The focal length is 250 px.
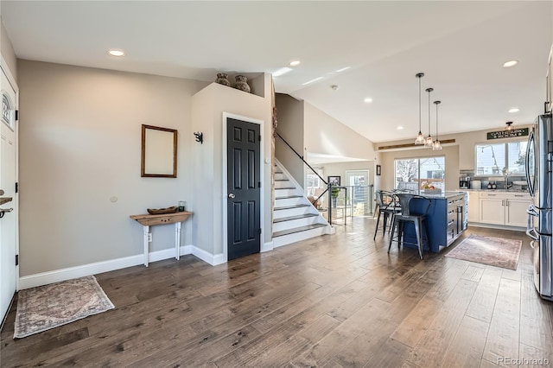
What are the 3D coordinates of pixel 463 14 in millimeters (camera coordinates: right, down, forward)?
(2122, -1926, 2805)

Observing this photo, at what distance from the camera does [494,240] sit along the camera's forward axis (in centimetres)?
491

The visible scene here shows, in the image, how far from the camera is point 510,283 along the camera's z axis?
2910 millimetres

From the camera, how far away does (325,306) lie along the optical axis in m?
2.42

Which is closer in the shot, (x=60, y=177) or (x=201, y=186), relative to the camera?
(x=60, y=177)

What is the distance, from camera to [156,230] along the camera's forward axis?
3.76 metres

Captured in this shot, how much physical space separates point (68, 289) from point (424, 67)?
6052mm

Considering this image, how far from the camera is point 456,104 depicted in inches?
214

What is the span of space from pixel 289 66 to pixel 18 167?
3.69m

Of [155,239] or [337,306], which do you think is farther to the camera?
[155,239]

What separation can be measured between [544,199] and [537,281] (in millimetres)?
915

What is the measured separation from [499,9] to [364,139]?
18.7 feet

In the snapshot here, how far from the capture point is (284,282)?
2990mm

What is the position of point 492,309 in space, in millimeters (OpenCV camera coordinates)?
(2048, 1190, 2340)

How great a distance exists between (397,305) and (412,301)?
194 millimetres

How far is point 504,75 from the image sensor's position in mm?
4230

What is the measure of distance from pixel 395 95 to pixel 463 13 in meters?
2.67

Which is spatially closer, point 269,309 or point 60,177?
point 269,309

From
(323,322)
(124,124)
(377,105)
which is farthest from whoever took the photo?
(377,105)

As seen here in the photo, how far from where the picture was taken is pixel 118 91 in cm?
338

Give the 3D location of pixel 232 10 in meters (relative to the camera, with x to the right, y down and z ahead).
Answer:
(-0.42, -1.65, 2.36)

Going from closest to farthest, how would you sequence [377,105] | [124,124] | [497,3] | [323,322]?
1. [323,322]
2. [497,3]
3. [124,124]
4. [377,105]

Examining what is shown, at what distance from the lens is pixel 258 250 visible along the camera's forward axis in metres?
4.16
